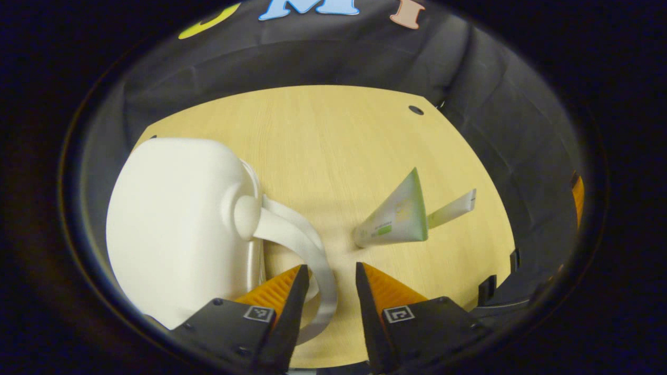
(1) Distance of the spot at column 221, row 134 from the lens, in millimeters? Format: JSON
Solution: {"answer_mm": 329}
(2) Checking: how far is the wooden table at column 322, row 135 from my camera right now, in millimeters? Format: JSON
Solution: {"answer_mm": 351}
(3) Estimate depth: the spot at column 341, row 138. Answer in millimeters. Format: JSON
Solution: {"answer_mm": 350}
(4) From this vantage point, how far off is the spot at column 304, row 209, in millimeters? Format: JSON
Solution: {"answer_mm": 253}
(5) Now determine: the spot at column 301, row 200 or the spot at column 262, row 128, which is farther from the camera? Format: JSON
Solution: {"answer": "spot at column 262, row 128"}
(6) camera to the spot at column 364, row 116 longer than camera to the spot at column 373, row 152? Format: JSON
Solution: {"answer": true}
